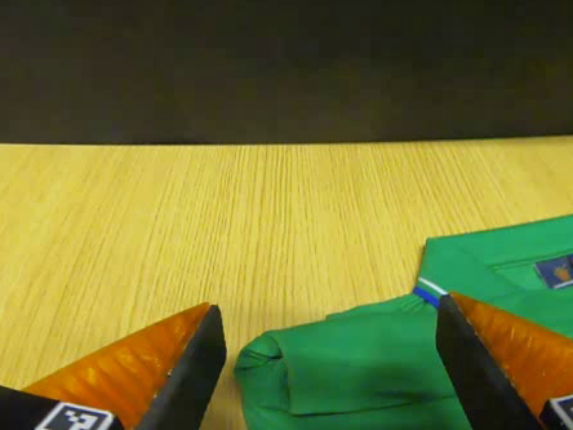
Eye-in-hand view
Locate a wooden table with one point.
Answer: x=94, y=247
